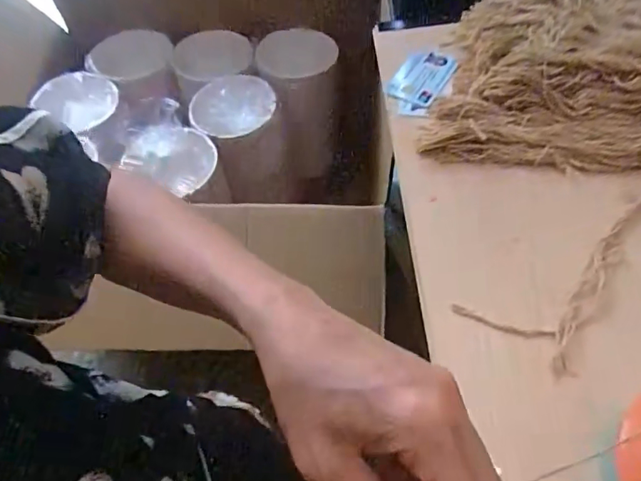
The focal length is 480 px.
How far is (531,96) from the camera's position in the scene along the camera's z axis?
454 millimetres

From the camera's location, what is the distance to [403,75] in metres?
0.522

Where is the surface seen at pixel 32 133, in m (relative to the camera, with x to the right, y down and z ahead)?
(-0.192, -0.071, 0.322)

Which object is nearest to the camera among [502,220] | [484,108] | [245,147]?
[502,220]

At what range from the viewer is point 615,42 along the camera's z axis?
443 mm

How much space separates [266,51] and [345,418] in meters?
0.907

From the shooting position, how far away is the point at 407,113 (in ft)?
1.631

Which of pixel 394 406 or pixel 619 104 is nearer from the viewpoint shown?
pixel 394 406

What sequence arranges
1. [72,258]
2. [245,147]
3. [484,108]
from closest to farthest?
[72,258] < [484,108] < [245,147]

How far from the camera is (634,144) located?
1.406ft

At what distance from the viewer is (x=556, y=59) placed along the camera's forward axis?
44.7 cm

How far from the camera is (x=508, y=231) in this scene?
1.369ft

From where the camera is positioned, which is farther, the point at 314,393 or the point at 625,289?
the point at 625,289

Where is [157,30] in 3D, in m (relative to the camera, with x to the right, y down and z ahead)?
(-0.365, -0.470, 1.079)

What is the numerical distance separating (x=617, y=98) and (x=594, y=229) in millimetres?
130

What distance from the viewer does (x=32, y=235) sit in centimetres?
28.4

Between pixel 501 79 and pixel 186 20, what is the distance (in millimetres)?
841

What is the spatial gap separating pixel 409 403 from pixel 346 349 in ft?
0.124

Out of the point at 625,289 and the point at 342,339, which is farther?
the point at 625,289

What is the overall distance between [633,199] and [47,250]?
0.450 m

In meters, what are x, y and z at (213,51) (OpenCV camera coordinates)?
(-0.232, -0.412, 1.049)

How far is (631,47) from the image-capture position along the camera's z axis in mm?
437

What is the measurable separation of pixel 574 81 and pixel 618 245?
161 millimetres
